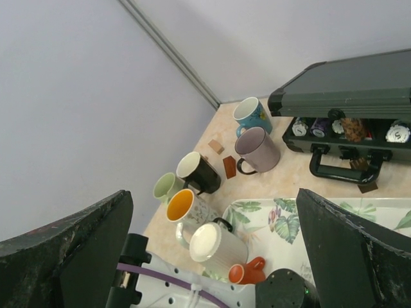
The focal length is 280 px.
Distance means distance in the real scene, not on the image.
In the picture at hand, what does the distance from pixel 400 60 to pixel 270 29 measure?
0.339 meters

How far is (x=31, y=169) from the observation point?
0.750 m

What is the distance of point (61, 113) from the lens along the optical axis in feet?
2.594

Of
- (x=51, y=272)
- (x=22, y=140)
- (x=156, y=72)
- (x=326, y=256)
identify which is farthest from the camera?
(x=156, y=72)

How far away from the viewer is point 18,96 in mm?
728

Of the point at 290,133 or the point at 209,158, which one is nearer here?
the point at 290,133

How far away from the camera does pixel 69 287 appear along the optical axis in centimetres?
8.7

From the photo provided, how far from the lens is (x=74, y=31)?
80.7 centimetres

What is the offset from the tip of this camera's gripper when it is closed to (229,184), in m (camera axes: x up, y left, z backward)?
(-0.063, -0.065, -0.619)

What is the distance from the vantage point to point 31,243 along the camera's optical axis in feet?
0.259

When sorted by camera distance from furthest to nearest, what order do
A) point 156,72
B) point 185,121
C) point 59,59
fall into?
point 185,121, point 156,72, point 59,59

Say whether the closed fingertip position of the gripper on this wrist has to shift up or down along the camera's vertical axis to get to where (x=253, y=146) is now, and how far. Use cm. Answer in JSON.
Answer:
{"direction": "up", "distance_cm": 4.0}

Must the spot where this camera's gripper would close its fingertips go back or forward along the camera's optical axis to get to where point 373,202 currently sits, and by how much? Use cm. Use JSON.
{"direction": "forward", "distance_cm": 32.6}

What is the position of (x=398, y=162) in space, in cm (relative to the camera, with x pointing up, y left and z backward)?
(-1.6, -36.3, -49.9)

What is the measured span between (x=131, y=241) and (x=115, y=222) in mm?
223

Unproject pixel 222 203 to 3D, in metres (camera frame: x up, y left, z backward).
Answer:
(-0.133, -0.046, -0.740)

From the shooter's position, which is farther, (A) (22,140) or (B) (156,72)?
(B) (156,72)

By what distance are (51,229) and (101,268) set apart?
0.093ft

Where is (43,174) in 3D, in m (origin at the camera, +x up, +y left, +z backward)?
(-0.055, 0.433, -0.768)

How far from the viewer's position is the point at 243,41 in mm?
803

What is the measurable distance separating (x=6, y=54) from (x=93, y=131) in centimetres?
27.7

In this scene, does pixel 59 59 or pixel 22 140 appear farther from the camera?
pixel 59 59

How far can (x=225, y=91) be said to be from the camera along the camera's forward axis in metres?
1.041

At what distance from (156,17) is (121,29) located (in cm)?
11.9

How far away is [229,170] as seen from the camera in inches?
31.28

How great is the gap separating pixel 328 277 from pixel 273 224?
506 mm

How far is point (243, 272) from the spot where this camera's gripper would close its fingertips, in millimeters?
406
